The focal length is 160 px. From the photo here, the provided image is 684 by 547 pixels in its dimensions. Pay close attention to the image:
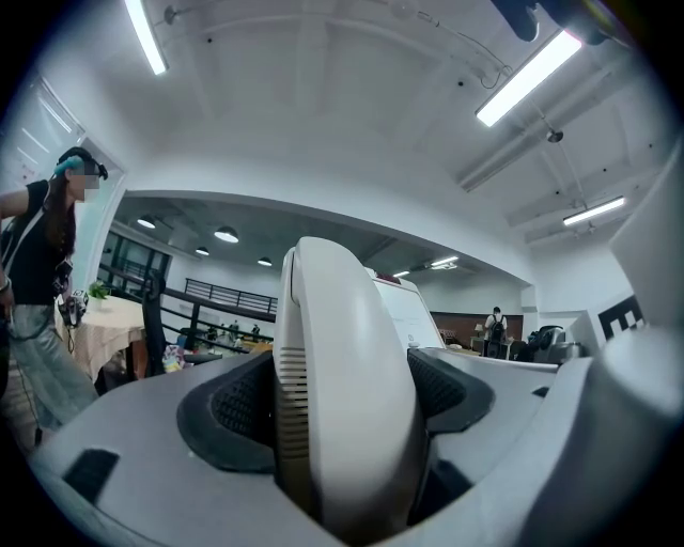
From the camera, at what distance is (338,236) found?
520.2cm

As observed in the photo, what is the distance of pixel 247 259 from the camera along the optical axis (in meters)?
5.98

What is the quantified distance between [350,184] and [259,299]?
18.687 feet

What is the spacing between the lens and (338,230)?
485.6 cm

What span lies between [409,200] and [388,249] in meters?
3.71

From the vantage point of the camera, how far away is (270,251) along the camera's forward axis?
618.1cm

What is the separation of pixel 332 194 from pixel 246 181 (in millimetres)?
998

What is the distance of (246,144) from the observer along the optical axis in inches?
61.70

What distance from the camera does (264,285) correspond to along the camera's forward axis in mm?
6022

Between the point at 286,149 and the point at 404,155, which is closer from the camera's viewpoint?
the point at 286,149

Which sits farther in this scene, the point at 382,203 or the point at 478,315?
the point at 478,315

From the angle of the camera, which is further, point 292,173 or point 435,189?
point 435,189

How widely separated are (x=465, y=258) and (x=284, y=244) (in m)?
5.71

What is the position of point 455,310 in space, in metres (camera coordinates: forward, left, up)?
(4.951, -3.984, -1.320)

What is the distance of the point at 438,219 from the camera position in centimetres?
198.2

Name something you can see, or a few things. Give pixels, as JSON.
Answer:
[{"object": "curved handset", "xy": [343, 374]}]

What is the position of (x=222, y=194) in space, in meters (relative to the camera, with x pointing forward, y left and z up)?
(1.452, 1.338, 0.874)

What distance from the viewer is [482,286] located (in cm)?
432.7
